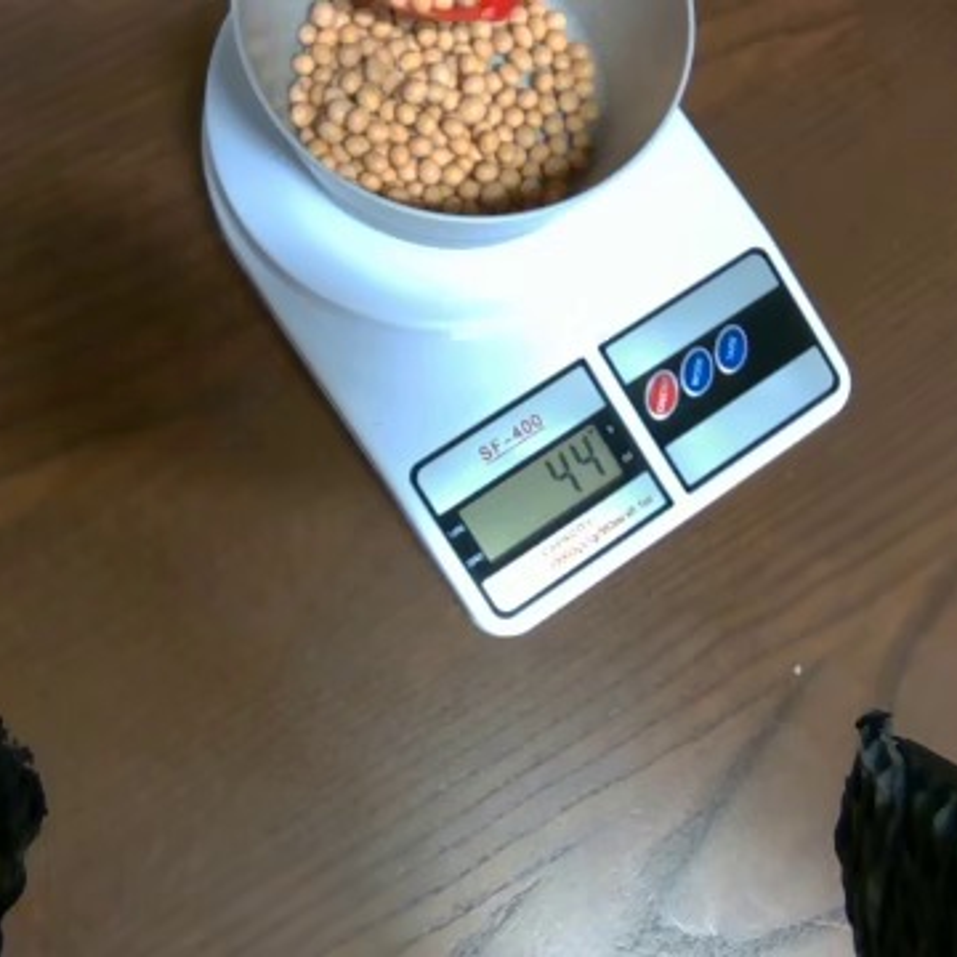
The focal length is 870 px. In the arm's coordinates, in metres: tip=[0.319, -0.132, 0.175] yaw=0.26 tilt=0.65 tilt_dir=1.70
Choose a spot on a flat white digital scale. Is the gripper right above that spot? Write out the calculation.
Flat white digital scale: pixel (493, 400)
Where the gripper would land: (384, 692)
Offset right in the picture ~ 0.031 m
Offset up in the picture ~ 0.090 m
Picture right, in the arm's axes = (cos(yaw), sin(yaw)) = (cos(0.26), sin(0.26)) = (0.966, 0.257)
Picture up, in the arm's axes = (-sin(yaw), cos(yaw)) = (-0.257, 0.966)
Move = offset right * picture right + offset up * picture up = 0.031 * (0.966, 0.257) + 0.090 * (-0.257, 0.966) = (0.007, 0.095) m
Goal = tip + move = (0.319, -0.132) + (0.007, 0.095) = (0.326, -0.037) m
Length of the move = sqrt(0.007**2 + 0.095**2) = 0.095 m
Lined up (within 0.02 m)? 0.095 >= 0.02, so no
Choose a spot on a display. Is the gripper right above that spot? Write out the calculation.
Display: pixel (551, 485)
Where the gripper would land: (384, 692)
Offset right in the picture ~ 0.050 m
Offset up in the picture ~ 0.064 m
Picture right, in the arm's axes = (cos(yaw), sin(yaw)) = (cos(0.26), sin(0.26)) = (0.966, 0.257)
Picture up, in the arm's axes = (-sin(yaw), cos(yaw)) = (-0.257, 0.966)
Move = offset right * picture right + offset up * picture up = 0.050 * (0.966, 0.257) + 0.064 * (-0.257, 0.966) = (0.032, 0.075) m
Goal = tip + move = (0.319, -0.132) + (0.032, 0.075) = (0.351, -0.057) m
Length of the move = sqrt(0.032**2 + 0.075**2) = 0.082 m
Lined up (within 0.02 m)? 0.082 >= 0.02, so no
